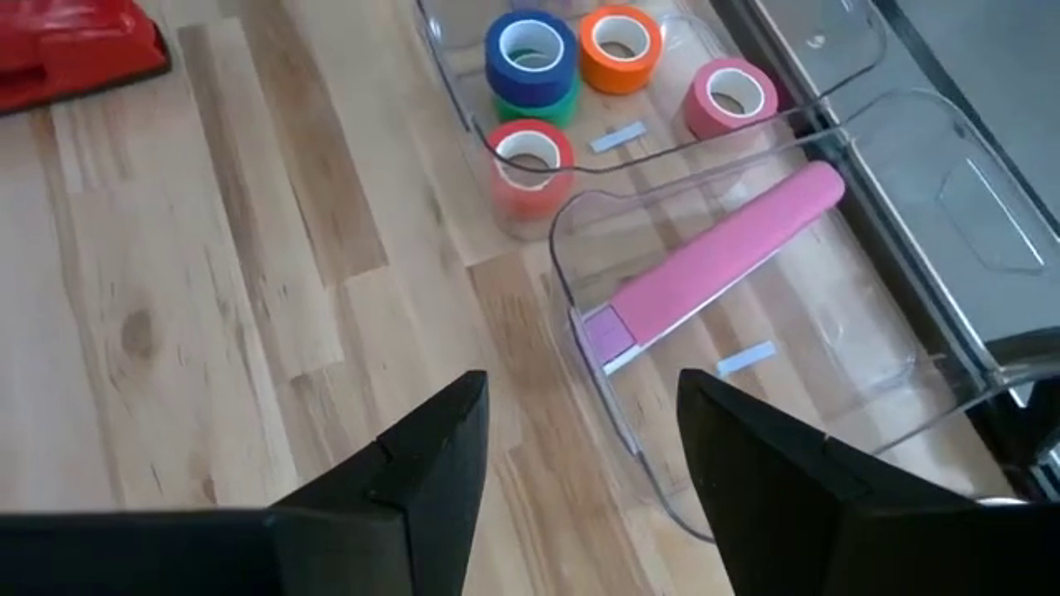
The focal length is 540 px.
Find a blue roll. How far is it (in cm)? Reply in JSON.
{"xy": [532, 43], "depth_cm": 36.2}
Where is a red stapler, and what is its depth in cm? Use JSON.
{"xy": [83, 47], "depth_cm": 33.9}
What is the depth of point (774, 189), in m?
0.308
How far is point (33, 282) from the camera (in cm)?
32.4
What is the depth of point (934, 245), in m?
0.347
